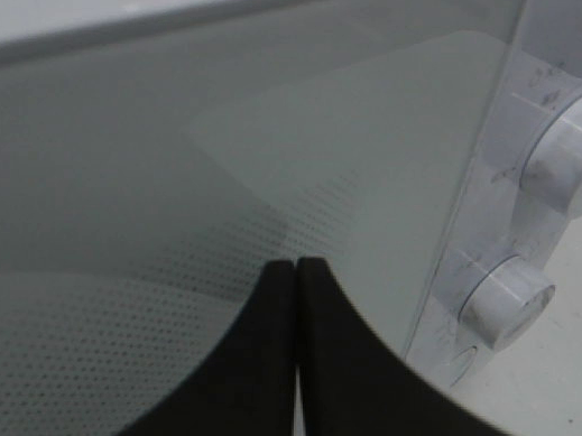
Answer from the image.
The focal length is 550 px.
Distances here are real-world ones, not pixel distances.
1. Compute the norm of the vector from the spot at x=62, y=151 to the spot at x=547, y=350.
33 centimetres.
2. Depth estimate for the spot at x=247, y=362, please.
8 centimetres.
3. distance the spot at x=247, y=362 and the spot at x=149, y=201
4 centimetres.
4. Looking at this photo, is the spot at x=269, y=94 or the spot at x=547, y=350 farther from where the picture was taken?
The spot at x=547, y=350.
